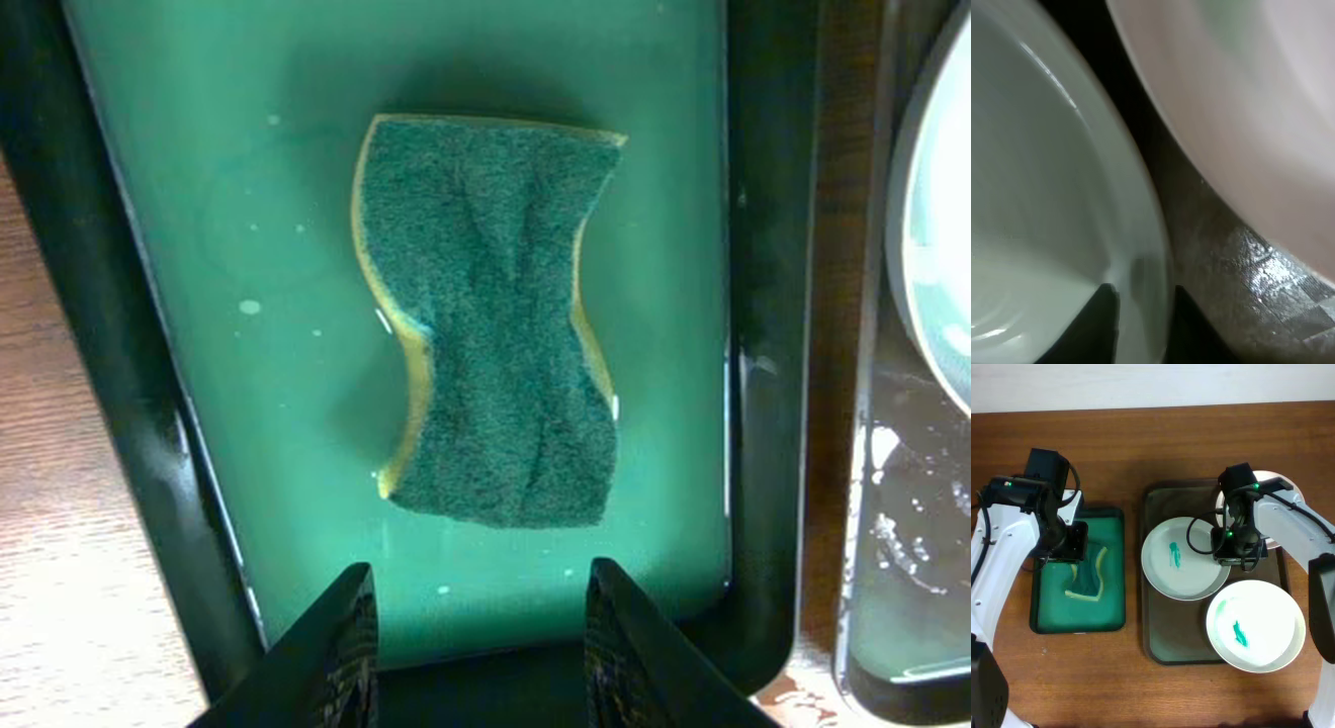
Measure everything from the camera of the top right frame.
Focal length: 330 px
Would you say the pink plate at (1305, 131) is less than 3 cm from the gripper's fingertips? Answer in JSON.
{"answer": false}

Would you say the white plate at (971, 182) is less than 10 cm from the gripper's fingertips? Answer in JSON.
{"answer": true}

